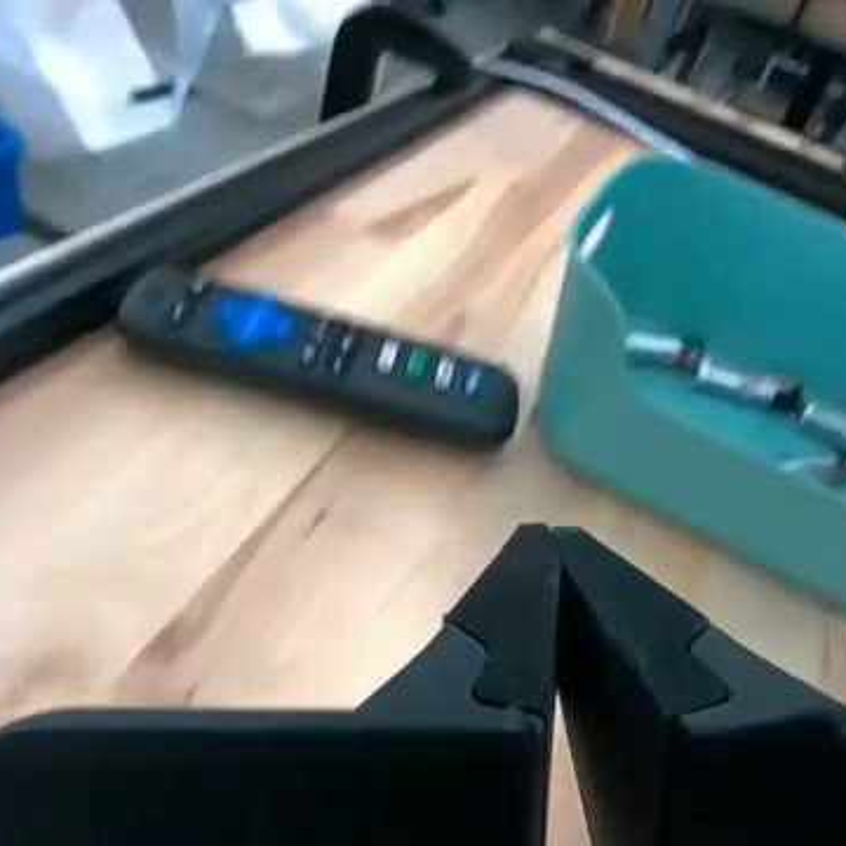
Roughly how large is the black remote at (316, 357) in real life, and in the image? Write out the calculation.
True span ≈ 13.7 cm
Edge pixels: (124, 299), (515, 417)
Span in pixels = √((515 - 124)² + (417 - 299)²) = 408 px
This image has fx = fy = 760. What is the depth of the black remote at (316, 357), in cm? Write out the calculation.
Depth = focal length · true span / span in pixels = 760 · 13.7 / 408 = 25.5 cm
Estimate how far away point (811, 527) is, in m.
0.24
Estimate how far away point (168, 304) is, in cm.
25.6
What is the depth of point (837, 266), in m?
0.33
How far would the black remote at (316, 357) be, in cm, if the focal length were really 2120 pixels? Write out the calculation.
Depth = focal length · true span / span in pixels = 2120 · 13.7 / 408 = 71.2 cm
